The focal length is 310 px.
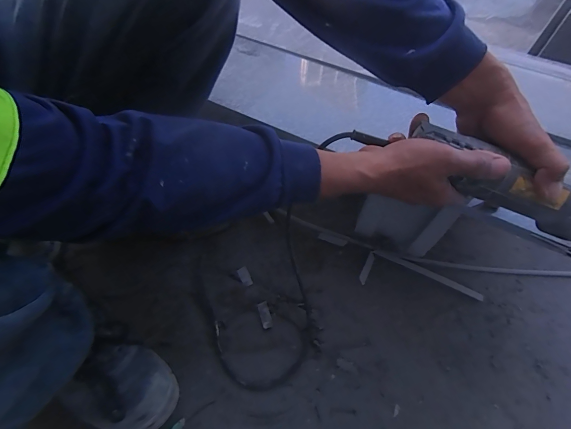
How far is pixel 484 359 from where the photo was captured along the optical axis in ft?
1.62

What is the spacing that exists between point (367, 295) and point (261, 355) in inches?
8.38

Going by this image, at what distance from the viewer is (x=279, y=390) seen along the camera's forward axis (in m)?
0.48

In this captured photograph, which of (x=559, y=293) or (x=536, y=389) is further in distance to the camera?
(x=559, y=293)

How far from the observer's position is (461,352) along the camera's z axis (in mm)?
503

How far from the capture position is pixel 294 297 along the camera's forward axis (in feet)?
1.83

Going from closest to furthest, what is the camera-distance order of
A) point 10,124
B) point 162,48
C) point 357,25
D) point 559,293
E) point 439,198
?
point 10,124, point 357,25, point 439,198, point 162,48, point 559,293

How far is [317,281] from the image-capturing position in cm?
56.9

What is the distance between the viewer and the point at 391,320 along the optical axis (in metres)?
0.54

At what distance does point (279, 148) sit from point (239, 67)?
39.6 centimetres

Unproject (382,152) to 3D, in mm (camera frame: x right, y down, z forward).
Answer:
(98, -62, 307)

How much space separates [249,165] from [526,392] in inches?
21.49

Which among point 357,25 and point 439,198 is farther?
point 439,198

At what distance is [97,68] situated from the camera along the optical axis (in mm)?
370

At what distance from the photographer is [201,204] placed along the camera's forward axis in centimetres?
26.8

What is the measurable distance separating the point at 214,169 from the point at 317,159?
99mm

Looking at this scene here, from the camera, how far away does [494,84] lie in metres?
0.32

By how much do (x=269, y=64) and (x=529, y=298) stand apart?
2.190 feet

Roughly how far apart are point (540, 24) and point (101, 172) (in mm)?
1680

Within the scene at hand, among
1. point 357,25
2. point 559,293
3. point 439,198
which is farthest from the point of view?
point 559,293

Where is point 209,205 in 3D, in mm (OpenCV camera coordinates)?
(-66, -8, 271)

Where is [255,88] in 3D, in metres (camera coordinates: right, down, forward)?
(-0.056, -0.238, 0.586)

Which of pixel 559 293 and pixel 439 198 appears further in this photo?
pixel 559 293
